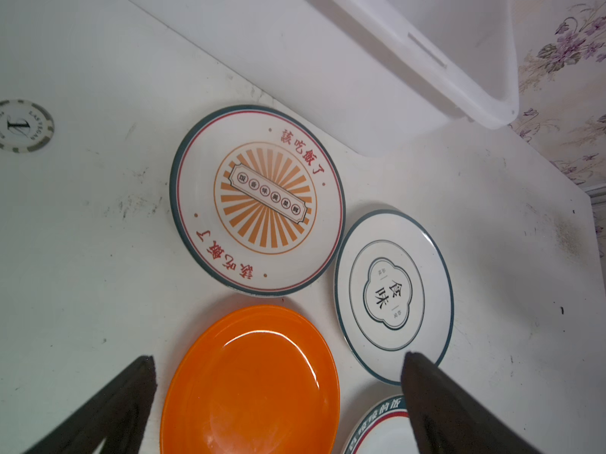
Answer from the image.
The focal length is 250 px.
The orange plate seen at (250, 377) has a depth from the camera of 22.1 centimetres.
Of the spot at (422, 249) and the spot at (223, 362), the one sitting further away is the spot at (422, 249).
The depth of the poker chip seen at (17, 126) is 17.5 centimetres.
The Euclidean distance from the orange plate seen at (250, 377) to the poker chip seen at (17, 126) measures 26.6 centimetres.
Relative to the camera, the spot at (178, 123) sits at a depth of 23.4 centimetres.
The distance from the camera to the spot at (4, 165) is 16.8 centimetres.
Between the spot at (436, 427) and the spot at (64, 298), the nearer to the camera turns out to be the spot at (436, 427).
